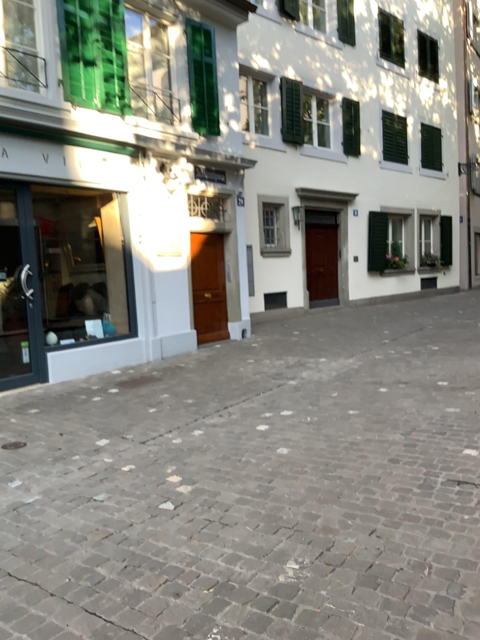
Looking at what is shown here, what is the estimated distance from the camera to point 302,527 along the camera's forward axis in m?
2.66

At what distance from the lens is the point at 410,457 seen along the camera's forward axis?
3.48 metres

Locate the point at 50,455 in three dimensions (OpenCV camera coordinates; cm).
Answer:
(-143, 108, 407)

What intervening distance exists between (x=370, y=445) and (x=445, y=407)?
1068 millimetres

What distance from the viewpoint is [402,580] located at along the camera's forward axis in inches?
84.6

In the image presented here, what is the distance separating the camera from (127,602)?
7.09 feet

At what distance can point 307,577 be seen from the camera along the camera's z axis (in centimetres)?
222

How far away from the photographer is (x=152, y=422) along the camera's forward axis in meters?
4.86

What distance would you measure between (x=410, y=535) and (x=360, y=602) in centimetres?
58

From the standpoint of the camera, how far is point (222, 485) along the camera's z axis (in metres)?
3.27

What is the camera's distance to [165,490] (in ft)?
10.7

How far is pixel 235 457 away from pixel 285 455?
35cm

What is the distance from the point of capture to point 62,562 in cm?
249

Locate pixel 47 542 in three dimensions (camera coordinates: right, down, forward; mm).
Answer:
(-963, 1154, 2697)

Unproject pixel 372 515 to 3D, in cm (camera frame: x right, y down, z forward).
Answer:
(68, 103, 273)
